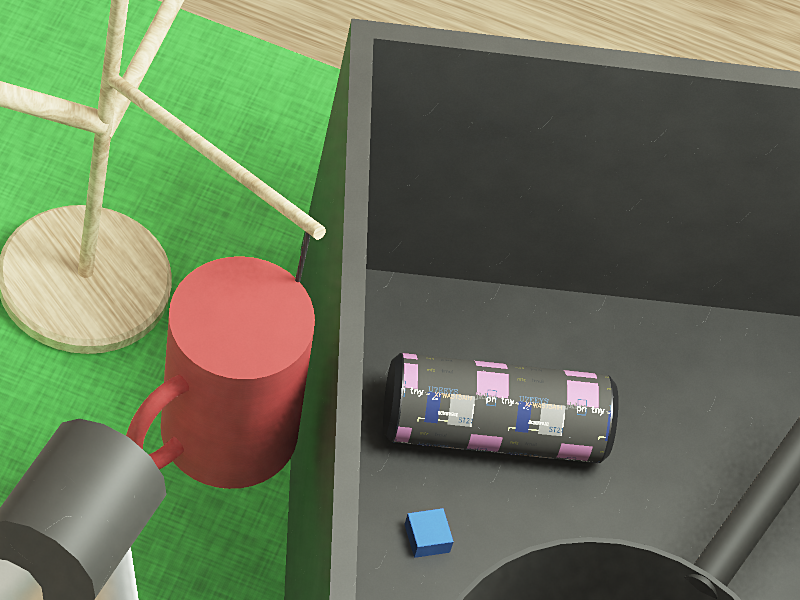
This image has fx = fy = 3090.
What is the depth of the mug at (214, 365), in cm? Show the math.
Real size ≈ 8.0 cm
Endpoints: (166, 349), (303, 395)
Size in the image = √((303 - 166)² + (395 - 349)²) = 145 px
Distance from the camera = focal length × real size / size in the image = 3090 × 8.0 / 145 = 170.5 cm
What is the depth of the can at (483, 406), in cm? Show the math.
Real size ≈ 13.7 cm
Endpoints: (385, 396), (616, 420)
Size in the image = √((616 - 385)² + (420 - 396)²) = 232 px
Distance from the camera = focal length × real size / size in the image = 3090 × 13.7 / 232 = 182.5 cm
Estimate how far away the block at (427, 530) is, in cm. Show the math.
Real size ≈ 2.5 cm
Endpoints: (425, 511), (431, 554)
Size in the image = √((431 - 425)² + (554 - 511)²) = 43 px
Distance from the camera = focal length × real size / size in the image = 3090 × 2.5 / 43 = 179.7 cm
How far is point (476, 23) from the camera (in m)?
3.035
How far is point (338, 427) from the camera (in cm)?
158.6
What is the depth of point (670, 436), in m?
1.882
